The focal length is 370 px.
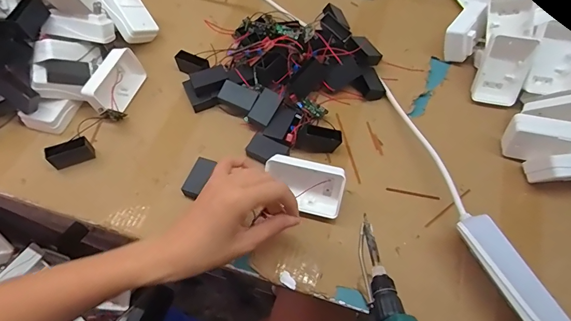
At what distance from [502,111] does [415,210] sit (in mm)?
200

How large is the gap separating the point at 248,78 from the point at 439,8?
358 millimetres

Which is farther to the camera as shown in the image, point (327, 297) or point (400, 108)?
point (400, 108)

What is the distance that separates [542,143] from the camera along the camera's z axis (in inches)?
17.09

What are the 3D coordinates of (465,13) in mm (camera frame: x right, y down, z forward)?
(261, -213, 536)

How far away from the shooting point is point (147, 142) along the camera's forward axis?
0.491 metres

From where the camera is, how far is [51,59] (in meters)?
0.475

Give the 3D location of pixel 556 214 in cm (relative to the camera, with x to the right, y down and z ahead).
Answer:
(31.6, 6.3, 43.2)

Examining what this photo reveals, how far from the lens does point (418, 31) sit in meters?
0.598

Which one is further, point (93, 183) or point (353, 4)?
point (353, 4)

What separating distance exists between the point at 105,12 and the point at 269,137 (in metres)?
0.302

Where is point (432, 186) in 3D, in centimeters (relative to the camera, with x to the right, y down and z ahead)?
(17.9, 3.2, 45.2)

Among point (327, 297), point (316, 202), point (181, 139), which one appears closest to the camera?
point (327, 297)

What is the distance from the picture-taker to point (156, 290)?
2.030 feet

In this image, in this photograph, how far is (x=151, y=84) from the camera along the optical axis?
1.780 ft

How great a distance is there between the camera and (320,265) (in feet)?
1.327

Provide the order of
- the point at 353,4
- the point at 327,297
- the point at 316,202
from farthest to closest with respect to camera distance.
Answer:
1. the point at 353,4
2. the point at 316,202
3. the point at 327,297

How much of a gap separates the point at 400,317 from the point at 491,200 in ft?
0.816

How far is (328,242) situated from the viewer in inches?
16.41

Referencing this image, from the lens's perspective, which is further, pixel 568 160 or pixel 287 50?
pixel 287 50

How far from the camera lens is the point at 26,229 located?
29.85 inches

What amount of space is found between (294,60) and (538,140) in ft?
1.065

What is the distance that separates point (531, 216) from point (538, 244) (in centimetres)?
3.4
